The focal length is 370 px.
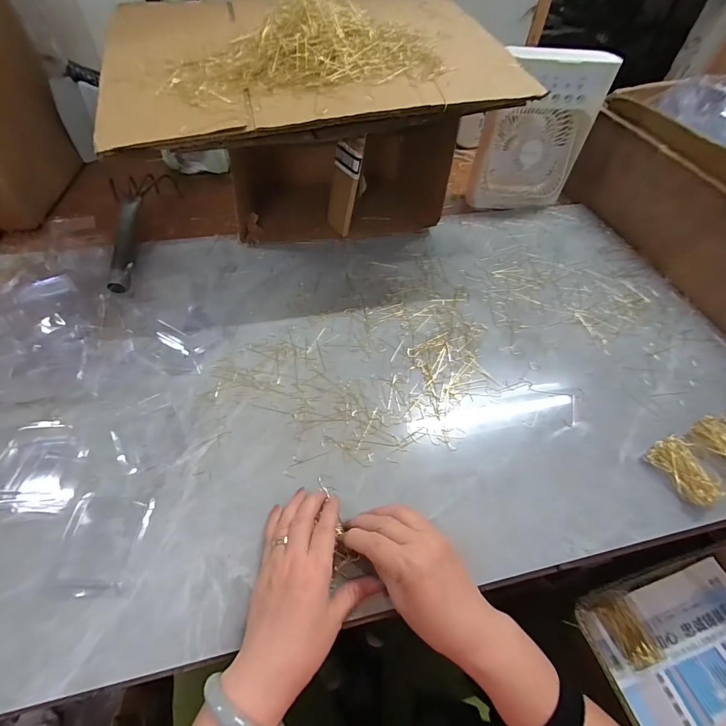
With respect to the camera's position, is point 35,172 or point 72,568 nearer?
point 72,568

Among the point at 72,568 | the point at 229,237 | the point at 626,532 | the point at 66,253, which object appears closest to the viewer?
the point at 72,568

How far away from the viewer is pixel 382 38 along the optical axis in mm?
482

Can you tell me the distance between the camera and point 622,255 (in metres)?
0.685

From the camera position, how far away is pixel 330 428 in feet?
1.421

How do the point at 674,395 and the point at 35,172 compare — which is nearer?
the point at 674,395

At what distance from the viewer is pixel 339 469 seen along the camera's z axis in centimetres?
40.5

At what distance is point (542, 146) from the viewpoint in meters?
0.714

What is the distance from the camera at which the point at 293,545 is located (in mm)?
321

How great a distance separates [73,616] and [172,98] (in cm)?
54.9

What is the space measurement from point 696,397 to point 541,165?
1.780 ft

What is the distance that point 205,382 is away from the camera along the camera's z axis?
0.468 meters

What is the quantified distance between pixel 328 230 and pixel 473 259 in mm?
273

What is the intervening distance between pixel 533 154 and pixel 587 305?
0.345 metres

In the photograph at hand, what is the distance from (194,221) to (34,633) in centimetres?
66.4

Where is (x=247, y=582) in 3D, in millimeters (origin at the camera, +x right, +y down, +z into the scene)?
(-106, 201, 337)

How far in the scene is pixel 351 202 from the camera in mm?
623

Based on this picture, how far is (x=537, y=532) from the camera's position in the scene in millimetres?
372

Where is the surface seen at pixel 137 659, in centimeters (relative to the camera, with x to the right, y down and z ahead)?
(-18.3, 24.1, 30.0)

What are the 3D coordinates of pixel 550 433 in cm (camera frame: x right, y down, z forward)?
(22.5, 8.4, 44.2)

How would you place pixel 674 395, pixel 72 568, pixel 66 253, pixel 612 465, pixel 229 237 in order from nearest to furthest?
pixel 72 568 < pixel 612 465 < pixel 674 395 < pixel 66 253 < pixel 229 237

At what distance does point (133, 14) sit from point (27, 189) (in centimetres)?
34.3

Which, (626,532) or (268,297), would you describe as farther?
(268,297)
